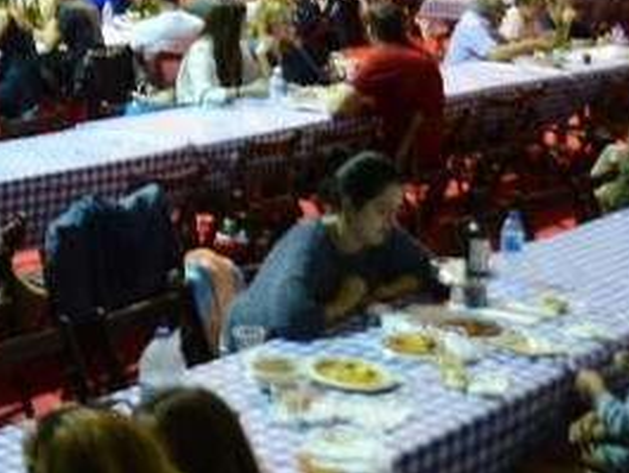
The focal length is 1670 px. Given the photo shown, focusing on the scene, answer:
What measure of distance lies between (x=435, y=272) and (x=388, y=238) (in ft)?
0.66

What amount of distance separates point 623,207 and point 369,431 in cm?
315

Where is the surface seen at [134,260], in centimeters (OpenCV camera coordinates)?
(-60, 8, 549)

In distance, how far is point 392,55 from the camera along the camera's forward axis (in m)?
8.28

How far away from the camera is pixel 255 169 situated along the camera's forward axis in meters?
7.11

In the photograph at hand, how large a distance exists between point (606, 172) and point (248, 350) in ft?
10.6

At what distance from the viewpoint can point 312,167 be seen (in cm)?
749

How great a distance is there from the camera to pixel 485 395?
4.24 metres

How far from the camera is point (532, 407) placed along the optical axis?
14.3ft

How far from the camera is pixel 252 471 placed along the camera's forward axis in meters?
2.92

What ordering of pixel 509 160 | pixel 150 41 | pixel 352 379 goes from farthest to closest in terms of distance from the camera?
1. pixel 150 41
2. pixel 509 160
3. pixel 352 379

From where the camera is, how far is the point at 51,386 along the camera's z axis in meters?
6.25

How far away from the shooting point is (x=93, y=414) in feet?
8.01

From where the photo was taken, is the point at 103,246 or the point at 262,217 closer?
the point at 103,246

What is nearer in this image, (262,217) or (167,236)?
(167,236)

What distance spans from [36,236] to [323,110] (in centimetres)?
201

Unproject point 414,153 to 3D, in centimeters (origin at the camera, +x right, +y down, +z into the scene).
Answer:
(48, -41, 830)

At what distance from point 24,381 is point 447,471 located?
4.58ft

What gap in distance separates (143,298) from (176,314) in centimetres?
70

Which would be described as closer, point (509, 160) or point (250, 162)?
point (250, 162)

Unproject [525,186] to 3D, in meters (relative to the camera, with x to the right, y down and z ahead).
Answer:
(1.17, -0.28, 9.49)

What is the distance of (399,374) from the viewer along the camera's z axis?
171 inches

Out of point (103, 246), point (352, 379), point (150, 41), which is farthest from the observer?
point (150, 41)
